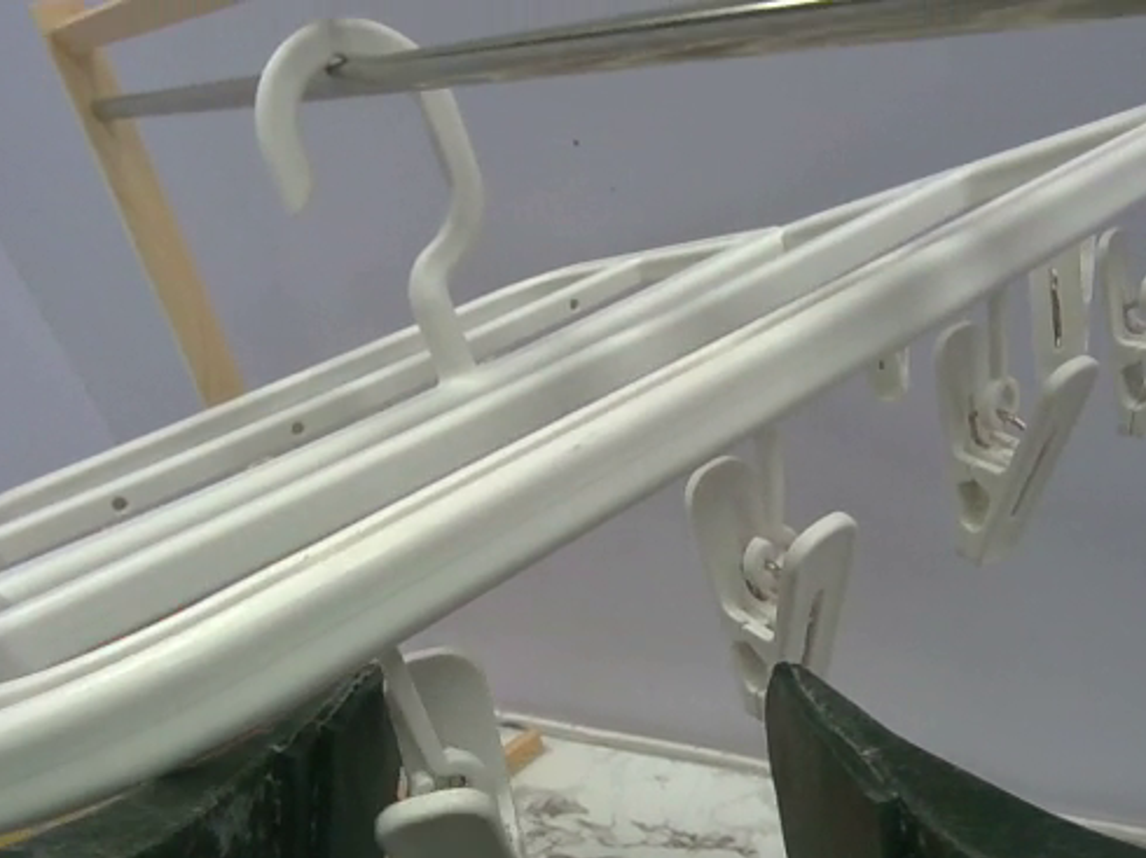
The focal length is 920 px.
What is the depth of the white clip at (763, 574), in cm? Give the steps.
Real size ~ 2.6 cm
Opposite edges: (714, 588), (852, 549)
Apparent size = sqrt((852 - 714)**2 + (588 - 549)**2) = 143 px
Distance = focal length * real size / apparent size = 920 * 2.6 / 143 = 16.7 cm
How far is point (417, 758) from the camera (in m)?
0.14
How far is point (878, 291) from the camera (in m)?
0.15
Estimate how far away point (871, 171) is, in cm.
46.7
